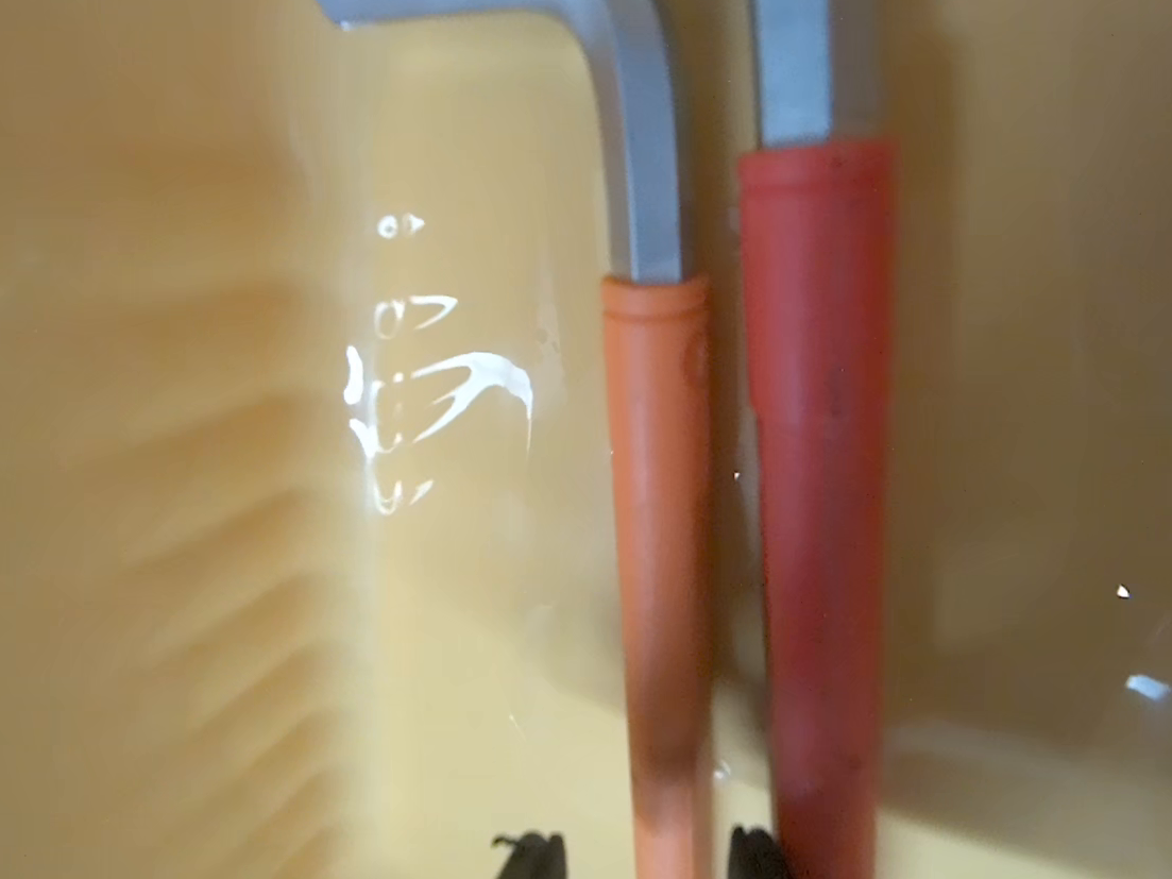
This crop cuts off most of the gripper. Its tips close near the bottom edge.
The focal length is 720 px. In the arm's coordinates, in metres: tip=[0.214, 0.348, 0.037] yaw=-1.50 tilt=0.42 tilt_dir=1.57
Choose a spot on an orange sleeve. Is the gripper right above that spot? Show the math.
Orange sleeve: pixel (659, 489)
Spot straight below the gripper: (657, 859)
Offset right in the picture ≈ -0.001 m
Offset up in the picture ≈ 0.051 m
Picture right, in the arm's axes = (cos(yaw), sin(yaw)) = (cos(-1.50), sin(-1.50)) = (0.071, -0.997)
Picture up, in the arm's axes = (-sin(yaw), cos(yaw)) = (0.997, 0.071)
Move = offset right × picture right + offset up × picture up = -0.001 × (0.071, -0.997) + 0.051 × (0.997, 0.071) = (0.051, 0.005) m
Target = tip + move = (0.214, 0.348) + (0.051, 0.005) = (0.265, 0.353) m
Length of the move = √(0.051² + 0.005²) = 0.051 m
Lined up (within 0.02 m)? 0.051 ≥ 0.02, so no
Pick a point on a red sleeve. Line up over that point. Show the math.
Red sleeve: pixel (818, 435)
Spot straight below the gripper: (657, 859)
Offset right in the picture ≈ 0.015 m
Offset up in the picture ≈ 0.060 m
Picture right, in the arm's axes = (cos(yaw), sin(yaw)) = (cos(-1.50), sin(-1.50)) = (0.071, -0.997)
Picture up, in the arm's axes = (-sin(yaw), cos(yaw)) = (0.997, 0.071)
Move = offset right × picture right + offset up × picture up = 0.015 × (0.071, -0.997) + 0.060 × (0.997, 0.071) = (0.061, -0.011) m
Target = tip + move = (0.214, 0.348) + (0.061, -0.011) = (0.275, 0.337) m
Length of the move = √(0.061² + (-0.011)²) = 0.062 m
Already lined up (within 0.02 m)? 0.062 ≥ 0.02, so no
